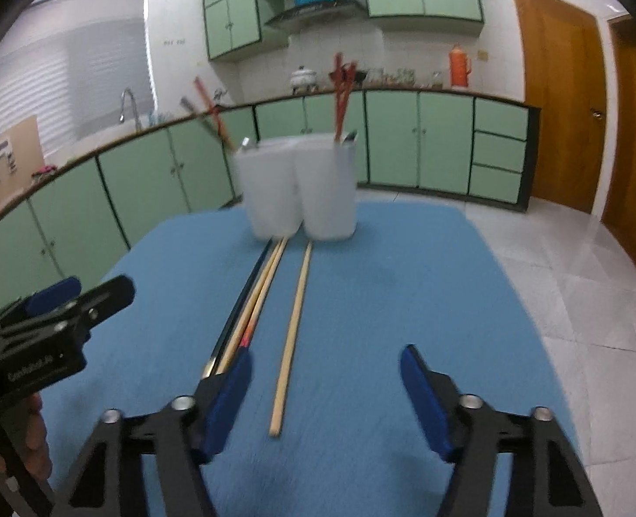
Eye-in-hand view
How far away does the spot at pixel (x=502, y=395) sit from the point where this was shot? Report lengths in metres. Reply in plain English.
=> The spot at pixel (x=502, y=395) has a depth from the camera of 0.135 metres.
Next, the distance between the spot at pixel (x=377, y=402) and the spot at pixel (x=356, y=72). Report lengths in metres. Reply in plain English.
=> The segment joining the spot at pixel (x=377, y=402) and the spot at pixel (x=356, y=72) has a length of 2.209 metres.
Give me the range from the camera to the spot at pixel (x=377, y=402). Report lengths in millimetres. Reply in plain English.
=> From the lens, the spot at pixel (x=377, y=402) is about 153 millimetres away.
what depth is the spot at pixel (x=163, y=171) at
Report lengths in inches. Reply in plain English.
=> In camera coordinates, the spot at pixel (x=163, y=171) has a depth of 53.2 inches.
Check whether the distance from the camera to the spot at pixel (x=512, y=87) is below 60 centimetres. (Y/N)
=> N
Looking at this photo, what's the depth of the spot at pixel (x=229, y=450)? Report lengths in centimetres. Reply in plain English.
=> The distance between the lens and the spot at pixel (x=229, y=450) is 13.1 centimetres.
